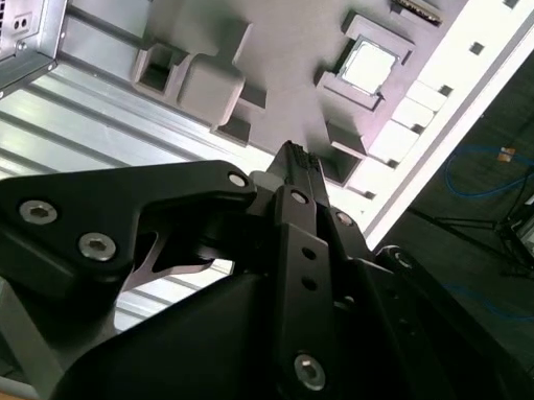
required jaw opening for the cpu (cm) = 3.6
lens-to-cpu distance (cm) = 32.8
